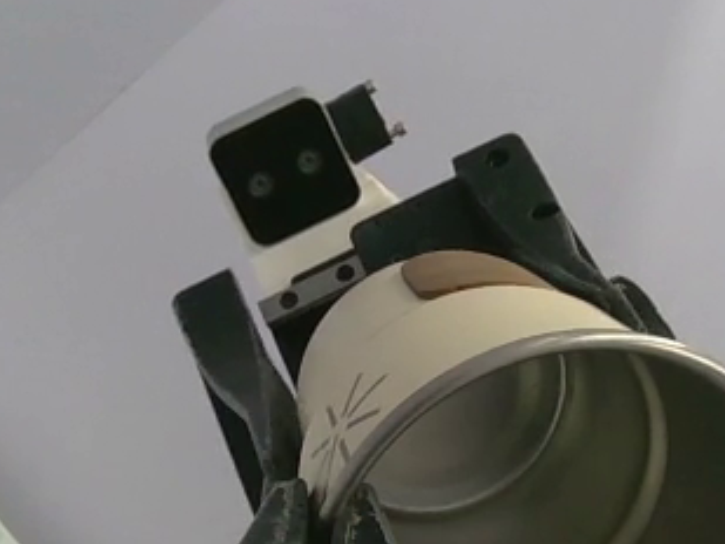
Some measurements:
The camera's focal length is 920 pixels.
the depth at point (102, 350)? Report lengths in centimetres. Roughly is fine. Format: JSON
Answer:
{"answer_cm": 88}
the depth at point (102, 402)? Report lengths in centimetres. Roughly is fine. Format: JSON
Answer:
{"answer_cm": 88}
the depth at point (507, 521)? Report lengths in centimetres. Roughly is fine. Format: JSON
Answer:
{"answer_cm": 18}
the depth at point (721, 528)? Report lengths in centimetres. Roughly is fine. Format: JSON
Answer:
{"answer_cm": 15}
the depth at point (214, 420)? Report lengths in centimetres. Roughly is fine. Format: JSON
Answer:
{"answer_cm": 87}
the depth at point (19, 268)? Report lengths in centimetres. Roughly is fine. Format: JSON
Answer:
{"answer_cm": 89}
